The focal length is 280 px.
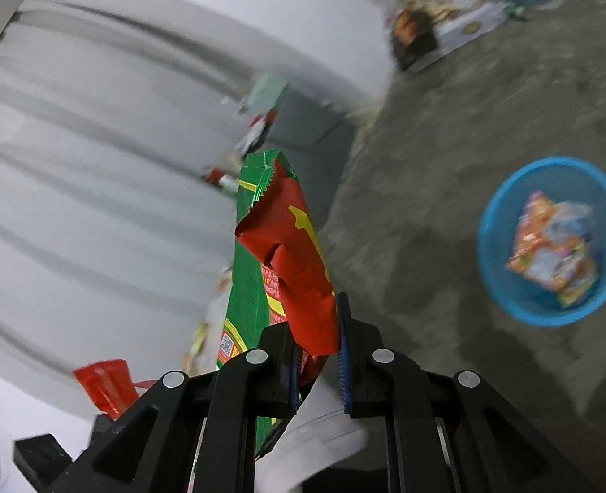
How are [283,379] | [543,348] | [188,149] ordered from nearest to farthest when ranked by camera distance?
1. [283,379]
2. [543,348]
3. [188,149]

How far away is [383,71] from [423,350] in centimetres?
120.7

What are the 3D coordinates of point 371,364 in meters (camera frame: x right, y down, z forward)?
(0.019, 0.034, 0.072)

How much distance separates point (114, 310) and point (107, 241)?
33.2 cm

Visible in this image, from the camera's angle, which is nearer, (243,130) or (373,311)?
(373,311)

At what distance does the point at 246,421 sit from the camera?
54 millimetres

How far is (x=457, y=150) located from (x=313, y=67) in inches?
28.05

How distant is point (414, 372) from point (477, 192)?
0.700 meters

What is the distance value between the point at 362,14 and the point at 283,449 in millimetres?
1574

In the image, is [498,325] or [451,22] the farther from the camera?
[451,22]

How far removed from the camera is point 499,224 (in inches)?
13.94

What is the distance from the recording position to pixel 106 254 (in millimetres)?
1019

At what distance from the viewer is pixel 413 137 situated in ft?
2.899

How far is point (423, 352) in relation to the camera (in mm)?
608

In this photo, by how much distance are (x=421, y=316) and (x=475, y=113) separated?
0.625 meters

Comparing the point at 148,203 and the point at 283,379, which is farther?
the point at 148,203

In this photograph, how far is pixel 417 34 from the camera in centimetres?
72.4

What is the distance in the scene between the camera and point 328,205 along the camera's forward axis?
1.217 m

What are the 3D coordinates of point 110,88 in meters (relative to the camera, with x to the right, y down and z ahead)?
(-0.952, -0.738, 0.924)

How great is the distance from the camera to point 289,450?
0.744ft

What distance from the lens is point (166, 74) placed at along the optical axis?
3.436 ft

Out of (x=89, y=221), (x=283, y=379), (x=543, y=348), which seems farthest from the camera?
(x=89, y=221)

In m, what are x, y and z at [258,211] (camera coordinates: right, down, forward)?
(-0.015, -0.012, 0.095)
